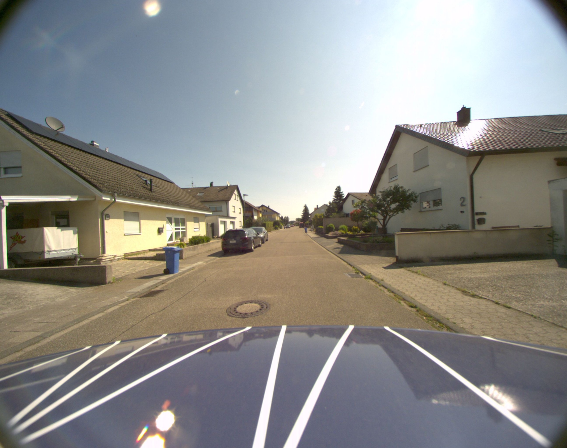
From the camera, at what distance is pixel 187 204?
17.0m

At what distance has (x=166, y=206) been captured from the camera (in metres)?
13.3

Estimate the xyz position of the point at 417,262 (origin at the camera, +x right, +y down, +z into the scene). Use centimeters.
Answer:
(455, 123, 680)

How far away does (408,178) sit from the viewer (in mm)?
14401

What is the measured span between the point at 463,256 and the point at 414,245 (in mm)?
1679

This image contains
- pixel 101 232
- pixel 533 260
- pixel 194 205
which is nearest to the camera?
pixel 533 260

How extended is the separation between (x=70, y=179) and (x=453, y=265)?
51.3 ft

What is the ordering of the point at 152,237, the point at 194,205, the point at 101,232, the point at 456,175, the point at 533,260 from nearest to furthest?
the point at 533,260 < the point at 101,232 < the point at 456,175 < the point at 152,237 < the point at 194,205

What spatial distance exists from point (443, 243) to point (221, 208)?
3492cm

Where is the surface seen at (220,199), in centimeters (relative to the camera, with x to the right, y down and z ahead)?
(-1150, -476, 3592)

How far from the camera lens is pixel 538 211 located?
9.54m

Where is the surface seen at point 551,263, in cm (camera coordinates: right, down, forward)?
(828, 117, 618)

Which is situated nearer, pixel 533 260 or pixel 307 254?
pixel 533 260

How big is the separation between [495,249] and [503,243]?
1.05ft

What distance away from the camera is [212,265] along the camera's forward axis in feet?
30.1

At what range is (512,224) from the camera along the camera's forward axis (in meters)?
9.60

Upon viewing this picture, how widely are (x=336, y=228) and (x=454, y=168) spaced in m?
13.0

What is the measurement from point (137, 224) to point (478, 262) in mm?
15971

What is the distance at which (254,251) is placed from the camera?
1281 centimetres

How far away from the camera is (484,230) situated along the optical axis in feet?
31.6

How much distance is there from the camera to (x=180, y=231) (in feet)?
52.7

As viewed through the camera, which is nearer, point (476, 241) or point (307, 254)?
point (476, 241)

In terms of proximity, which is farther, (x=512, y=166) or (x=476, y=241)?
(x=512, y=166)
